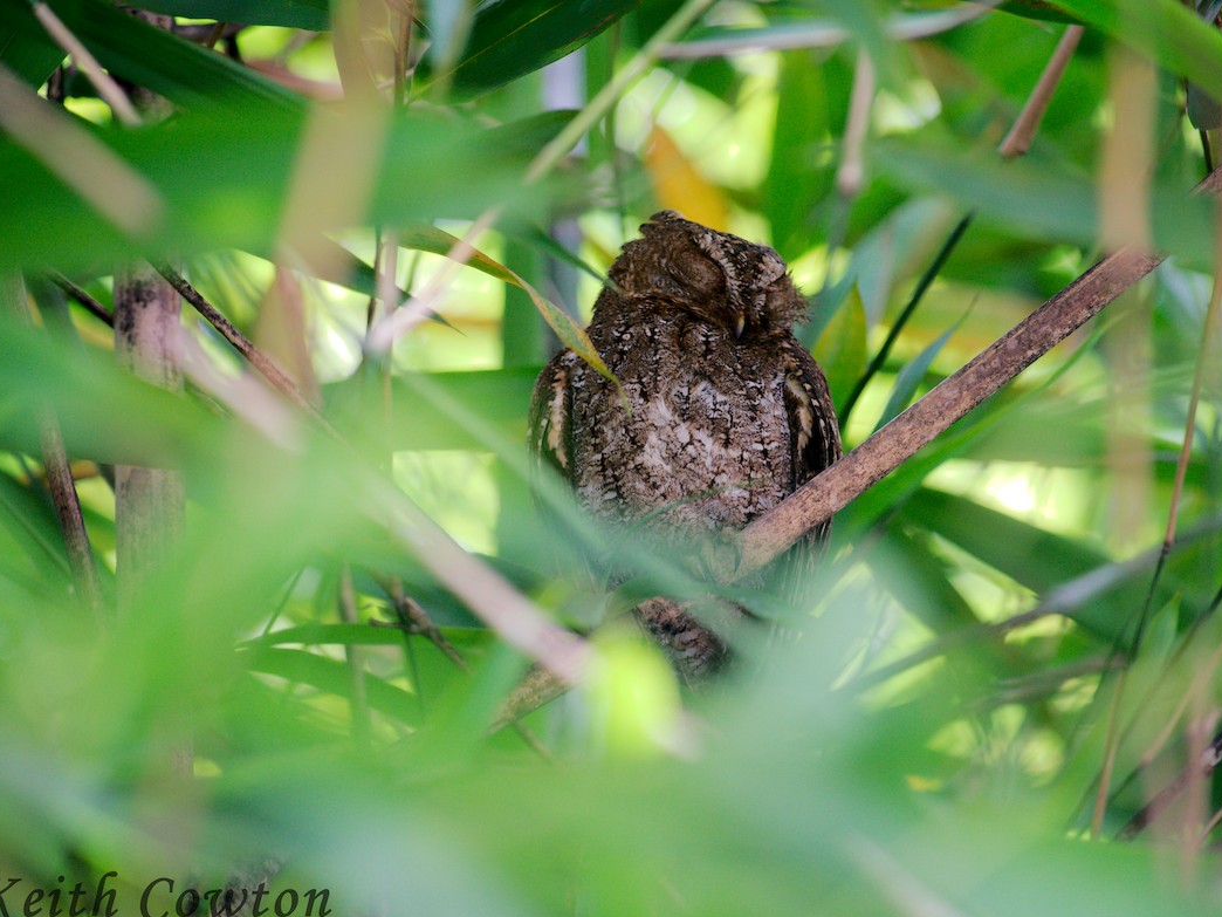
Estimate how far the broad green leaf @ [1034, 559] lies from the spot at [294, 216] in the physical scene. Tell me briefly.
approx 15.9 in

Tell me if the spot at [795, 139] is farther away than the spot at [294, 216].
yep

Depth of the spot at [741, 480] from the viewer? Tell me briefly.
About 25.5 in from the camera.

How much distance separates the camera from the broad green leaf @ [1034, 559]? Tell me briefly.
Around 24.1 in.

Estimate the true distance between the spot at [741, 480] and the spot at [795, 139]. Tell me briefly.
About 6.5 in.

Guess how far the spot at [716, 514] is from the lens. Tell me briefly.
Somewhere near 25.8 in.

